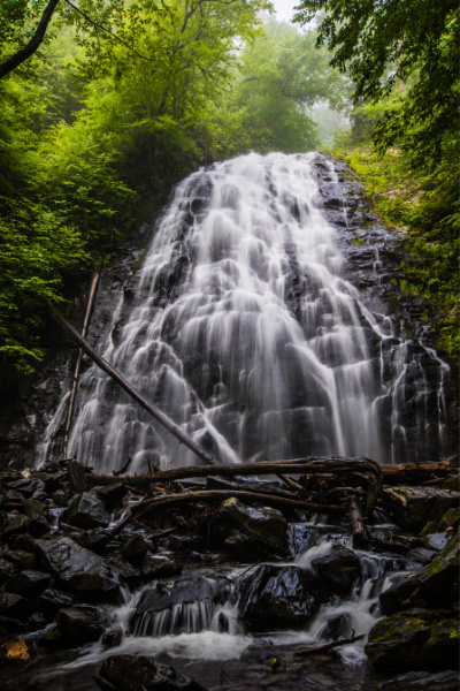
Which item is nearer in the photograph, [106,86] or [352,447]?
[352,447]

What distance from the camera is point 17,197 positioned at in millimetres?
12016

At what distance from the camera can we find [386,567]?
3662 millimetres

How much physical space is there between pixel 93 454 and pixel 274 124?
23.4 metres

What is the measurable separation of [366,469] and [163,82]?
50.6 ft

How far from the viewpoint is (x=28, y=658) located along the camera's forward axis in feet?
9.30

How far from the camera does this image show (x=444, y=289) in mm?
9492

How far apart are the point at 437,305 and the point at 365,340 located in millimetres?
2174

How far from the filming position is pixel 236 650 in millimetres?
3014

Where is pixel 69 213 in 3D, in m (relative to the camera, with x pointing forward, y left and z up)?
(13.09, 5.85, 4.81)

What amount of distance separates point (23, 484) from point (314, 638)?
4.94 m

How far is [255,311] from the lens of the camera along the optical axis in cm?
1028

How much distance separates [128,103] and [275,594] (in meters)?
16.7

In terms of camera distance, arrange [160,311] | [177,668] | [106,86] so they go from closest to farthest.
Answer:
[177,668] < [160,311] < [106,86]

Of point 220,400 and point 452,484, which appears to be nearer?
point 452,484

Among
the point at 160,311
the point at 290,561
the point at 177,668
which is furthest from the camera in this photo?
the point at 160,311

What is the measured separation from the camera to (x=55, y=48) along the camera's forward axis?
20.7 metres

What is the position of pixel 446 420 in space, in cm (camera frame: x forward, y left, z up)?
(754, -455, -158)

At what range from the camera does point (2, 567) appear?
140 inches

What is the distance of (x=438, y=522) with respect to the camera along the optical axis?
4395 millimetres

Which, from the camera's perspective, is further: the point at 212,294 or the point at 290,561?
the point at 212,294

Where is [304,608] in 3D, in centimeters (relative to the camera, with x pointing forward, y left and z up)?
(327, -68, -239)

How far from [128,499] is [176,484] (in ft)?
3.01
